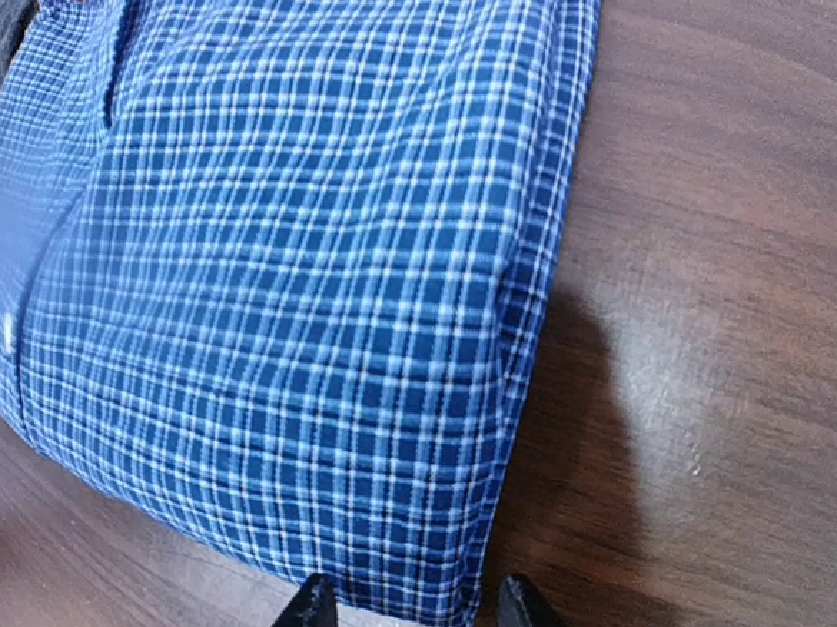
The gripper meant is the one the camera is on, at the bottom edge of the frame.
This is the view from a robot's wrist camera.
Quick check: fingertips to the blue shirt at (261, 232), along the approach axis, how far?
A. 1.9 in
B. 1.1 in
A.
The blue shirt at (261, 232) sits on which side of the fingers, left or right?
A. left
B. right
A.
